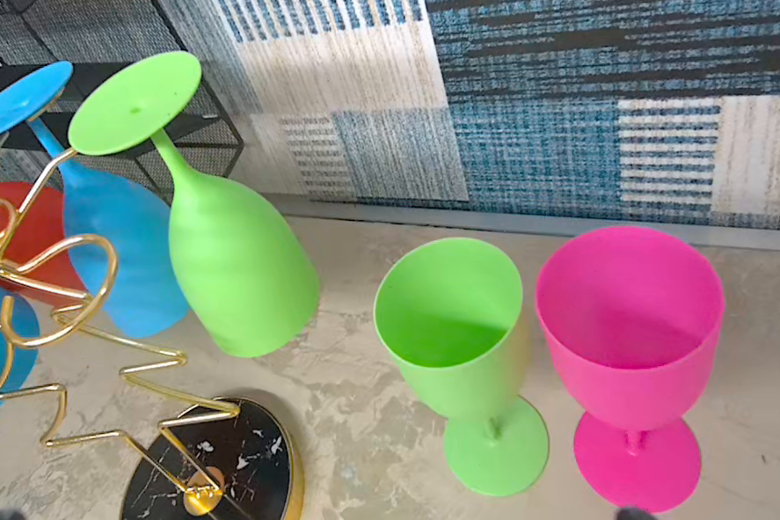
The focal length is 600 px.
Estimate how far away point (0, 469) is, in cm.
59.5
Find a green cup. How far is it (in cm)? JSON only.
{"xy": [448, 297], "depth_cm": 37.6}
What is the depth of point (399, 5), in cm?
50.2
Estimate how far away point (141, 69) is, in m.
0.32
